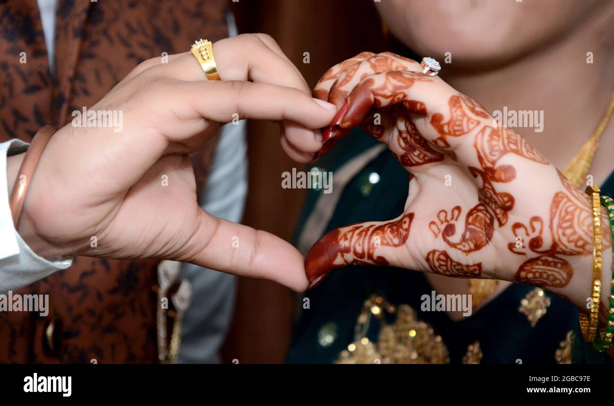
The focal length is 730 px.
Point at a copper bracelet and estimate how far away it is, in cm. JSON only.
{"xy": [28, 171], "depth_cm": 35.6}
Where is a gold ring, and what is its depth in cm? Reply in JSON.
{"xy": [206, 58], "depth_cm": 36.1}
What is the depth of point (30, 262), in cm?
37.0
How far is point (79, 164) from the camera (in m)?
0.35
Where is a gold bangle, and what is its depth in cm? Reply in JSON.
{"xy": [597, 266], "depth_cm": 34.3}
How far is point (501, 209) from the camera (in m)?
0.35
